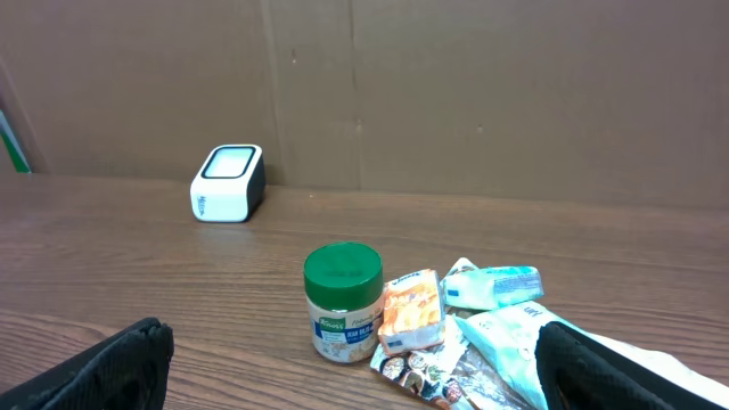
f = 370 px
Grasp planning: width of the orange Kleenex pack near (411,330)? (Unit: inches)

I'd estimate 1.9 inches.

